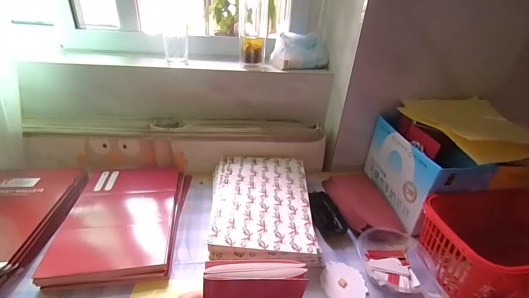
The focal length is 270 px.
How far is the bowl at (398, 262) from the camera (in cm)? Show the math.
Edges: (359, 235), (438, 297)
Real size ≈ 16.8 cm
Size in the image = √((438 - 359)² + (297 - 235)²) = 100 px
Distance from the camera = focal length · real size / size in the image = 270 · 16.8 / 100 = 45.4 cm
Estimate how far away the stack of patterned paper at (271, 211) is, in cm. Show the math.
Edges: (206, 239), (317, 239)
Real size ≈ 21.8 cm
Size in the image = 317 - 206 = 111 px
Distance from the camera = focal length · real size / size in the image = 270 · 21.8 / 111 = 53.0 cm
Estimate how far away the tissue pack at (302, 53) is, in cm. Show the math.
Edges: (270, 56), (328, 56)
Real size ≈ 14.7 cm
Size in the image = 328 - 270 = 58 px
Distance from the camera = focal length · real size / size in the image = 270 · 14.7 / 58 = 68.4 cm
